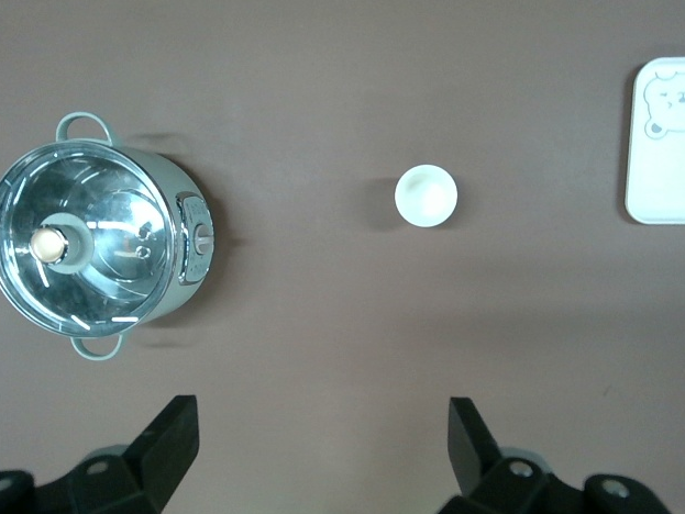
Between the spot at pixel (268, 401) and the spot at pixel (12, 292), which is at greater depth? the spot at pixel (268, 401)
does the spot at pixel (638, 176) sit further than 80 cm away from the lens no
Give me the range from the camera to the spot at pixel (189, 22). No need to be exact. 61 cm
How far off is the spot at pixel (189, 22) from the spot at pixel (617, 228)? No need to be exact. 68 cm
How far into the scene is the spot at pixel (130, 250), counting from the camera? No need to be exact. 58 cm
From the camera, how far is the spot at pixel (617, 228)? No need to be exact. 60 cm
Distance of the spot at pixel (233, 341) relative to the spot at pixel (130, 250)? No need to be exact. 20 cm
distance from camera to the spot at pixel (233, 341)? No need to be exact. 66 cm
